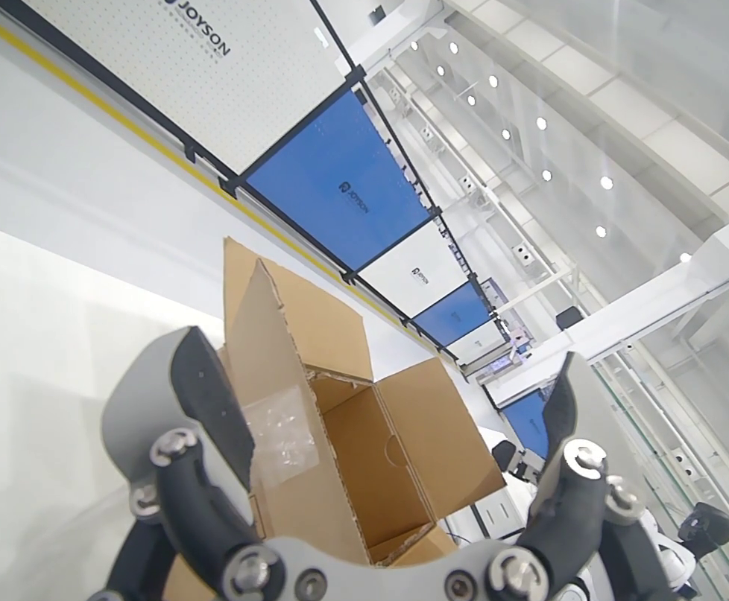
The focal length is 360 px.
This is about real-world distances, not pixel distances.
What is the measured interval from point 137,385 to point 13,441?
1.057 ft

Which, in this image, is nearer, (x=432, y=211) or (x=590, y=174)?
(x=432, y=211)

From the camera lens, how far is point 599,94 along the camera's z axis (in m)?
5.119

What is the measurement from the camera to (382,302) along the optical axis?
417.7 cm

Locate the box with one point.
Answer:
[346, 421]

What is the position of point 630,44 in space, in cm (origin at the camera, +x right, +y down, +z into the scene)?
(357.2, -350.5, 464.5)

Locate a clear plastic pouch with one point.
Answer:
(279, 429)

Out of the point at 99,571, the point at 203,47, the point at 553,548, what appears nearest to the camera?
the point at 553,548

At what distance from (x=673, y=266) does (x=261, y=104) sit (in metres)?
6.141

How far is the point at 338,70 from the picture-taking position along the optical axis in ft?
7.436

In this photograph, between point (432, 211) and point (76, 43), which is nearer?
point (76, 43)

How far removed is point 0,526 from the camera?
0.795 feet

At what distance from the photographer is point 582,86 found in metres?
5.278

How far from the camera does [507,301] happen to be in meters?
6.631

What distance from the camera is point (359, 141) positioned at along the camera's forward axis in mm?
2631

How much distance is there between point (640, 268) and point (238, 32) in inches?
263.53

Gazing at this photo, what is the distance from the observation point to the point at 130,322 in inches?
18.10

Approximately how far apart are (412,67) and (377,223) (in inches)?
256.41

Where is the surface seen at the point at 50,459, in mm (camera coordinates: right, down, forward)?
(-275, 138, 297)
